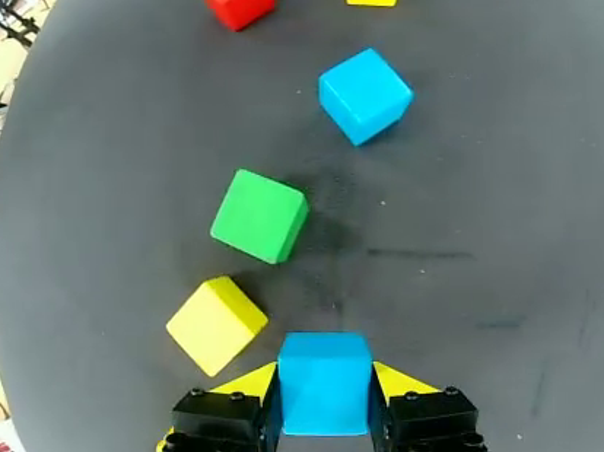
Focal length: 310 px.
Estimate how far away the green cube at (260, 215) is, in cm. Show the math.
Actual size ≈ 3.0 cm
Edges: (245, 251), (276, 182)
Size in the image = √((276 - 245)² + (251 - 182)²) = 76 px
Distance = focal length × actual size / size in the image = 310 × 3.0 / 76 = 12.2 cm
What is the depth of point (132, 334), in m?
0.15
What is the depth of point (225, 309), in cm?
11.7
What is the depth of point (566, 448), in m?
0.15
